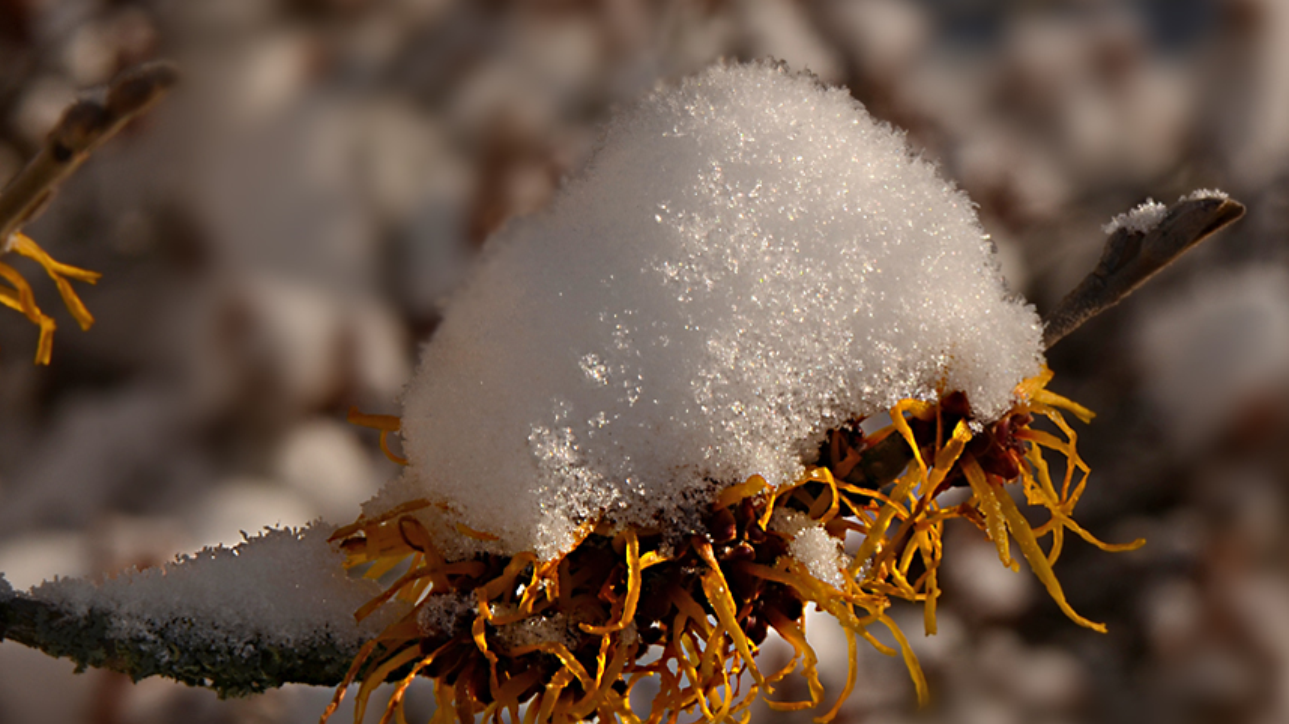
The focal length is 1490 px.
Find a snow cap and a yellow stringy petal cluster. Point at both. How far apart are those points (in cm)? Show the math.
Snow cap: at (703, 313), depth ≈ 10.6 cm
Yellow stringy petal cluster: at (684, 610), depth ≈ 10.8 cm
Gap in the image plane ≈ 2.2 cm
Depth gap = 10.8 − 10.6 = 0.2 cm
Total distance = √(gap in the image plane² + depth gap²) = √(2.2² + 0.2²) = 2.2 cm
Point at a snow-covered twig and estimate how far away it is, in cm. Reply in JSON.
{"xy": [104, 627], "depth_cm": 11.3}
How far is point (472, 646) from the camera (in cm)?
11.2
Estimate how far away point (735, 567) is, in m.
0.108
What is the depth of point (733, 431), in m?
0.103
